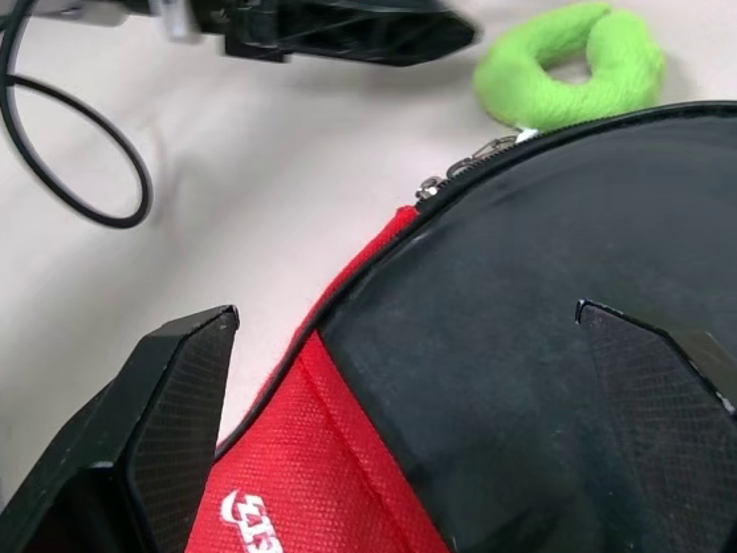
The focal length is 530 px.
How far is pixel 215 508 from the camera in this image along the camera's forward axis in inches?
5.47

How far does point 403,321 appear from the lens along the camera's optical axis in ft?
0.515

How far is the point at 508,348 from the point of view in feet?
0.486

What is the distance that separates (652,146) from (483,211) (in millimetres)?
60

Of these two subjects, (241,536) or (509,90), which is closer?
(241,536)

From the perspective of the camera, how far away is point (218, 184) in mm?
248

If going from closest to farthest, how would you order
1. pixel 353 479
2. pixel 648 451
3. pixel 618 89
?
pixel 648 451, pixel 353 479, pixel 618 89

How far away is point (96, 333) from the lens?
215 mm

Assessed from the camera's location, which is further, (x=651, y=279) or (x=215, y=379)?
(x=651, y=279)

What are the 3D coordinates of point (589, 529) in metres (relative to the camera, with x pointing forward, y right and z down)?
(0.123, 0.052, 0.059)

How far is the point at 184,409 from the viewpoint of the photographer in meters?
0.076

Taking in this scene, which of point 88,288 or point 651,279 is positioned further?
point 88,288

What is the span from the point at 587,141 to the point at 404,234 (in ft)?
0.232

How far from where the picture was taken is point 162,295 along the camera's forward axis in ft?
0.715

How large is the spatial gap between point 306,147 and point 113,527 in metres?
0.205

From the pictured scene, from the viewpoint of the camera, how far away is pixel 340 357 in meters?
0.155

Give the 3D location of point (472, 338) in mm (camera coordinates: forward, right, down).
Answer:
(151, 30, 18)

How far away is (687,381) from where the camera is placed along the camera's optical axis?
2.93 inches

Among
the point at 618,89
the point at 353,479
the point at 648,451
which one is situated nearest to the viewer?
the point at 648,451

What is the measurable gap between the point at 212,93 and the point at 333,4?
126mm

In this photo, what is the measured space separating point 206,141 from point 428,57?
0.123 meters

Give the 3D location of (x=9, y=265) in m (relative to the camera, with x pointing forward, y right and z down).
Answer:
(0.253, -0.179, -0.005)

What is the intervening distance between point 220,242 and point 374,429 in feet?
0.401
